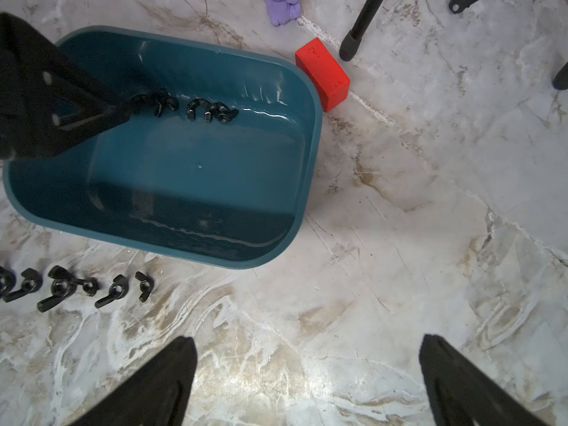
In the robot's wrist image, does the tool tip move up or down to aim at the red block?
up

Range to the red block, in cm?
23.8

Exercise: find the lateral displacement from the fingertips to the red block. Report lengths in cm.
0.4 right

